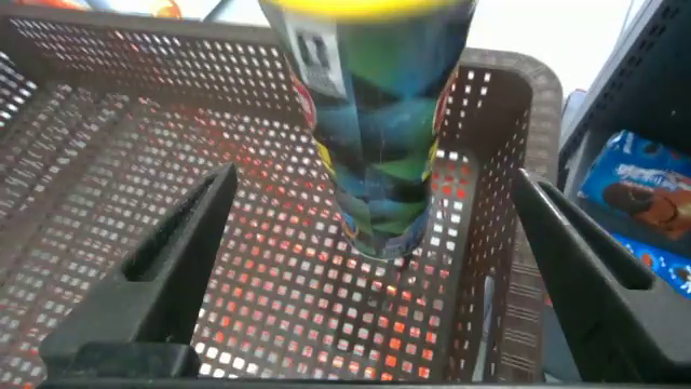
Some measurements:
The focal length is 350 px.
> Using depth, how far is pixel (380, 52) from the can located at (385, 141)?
Roughly 3.9 centimetres.
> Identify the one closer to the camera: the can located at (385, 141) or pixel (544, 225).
The nearer one is pixel (544, 225).
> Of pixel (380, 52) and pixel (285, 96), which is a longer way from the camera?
It's pixel (285, 96).
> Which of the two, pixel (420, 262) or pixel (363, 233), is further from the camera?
That would be pixel (420, 262).
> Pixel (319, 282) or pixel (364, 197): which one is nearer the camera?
That's pixel (364, 197).
